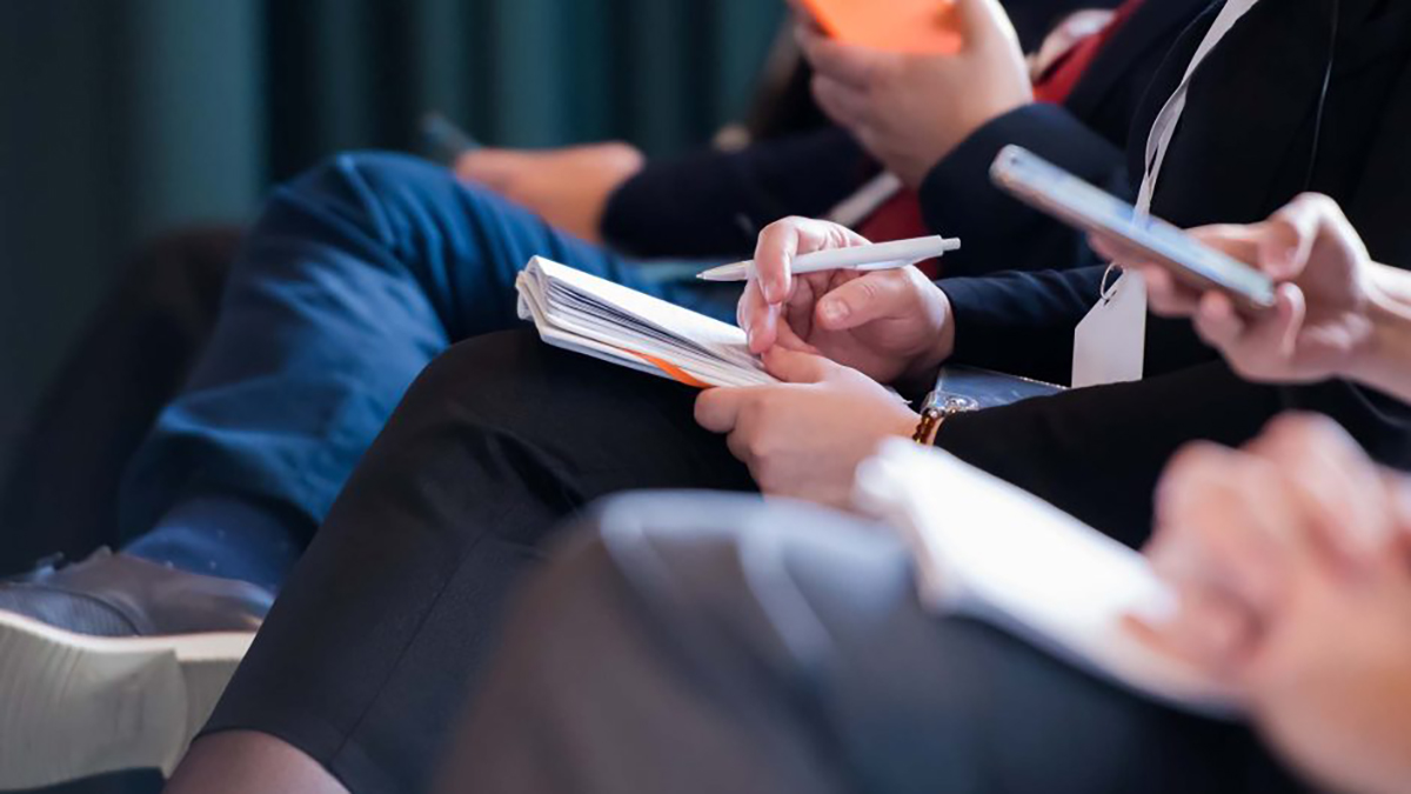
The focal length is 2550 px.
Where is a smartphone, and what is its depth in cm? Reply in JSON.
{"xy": [1128, 225], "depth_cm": 109.0}
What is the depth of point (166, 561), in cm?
156.7
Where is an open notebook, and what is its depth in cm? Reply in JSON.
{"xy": [1029, 571], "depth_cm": 99.0}
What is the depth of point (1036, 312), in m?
1.466
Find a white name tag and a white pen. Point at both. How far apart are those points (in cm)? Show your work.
White name tag: at (1112, 337), depth ~ 140.2 cm
White pen: at (848, 259), depth ~ 138.6 cm
Offset in the image plane ~ 15.2 cm
Depth offset = 140.2 - 138.6 = 1.6 cm
Distance = sqrt(offset in the image plane**2 + depth offset**2) = sqrt(15.2**2 + 1.6**2) = 15.3 cm
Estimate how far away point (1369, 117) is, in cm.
132.4
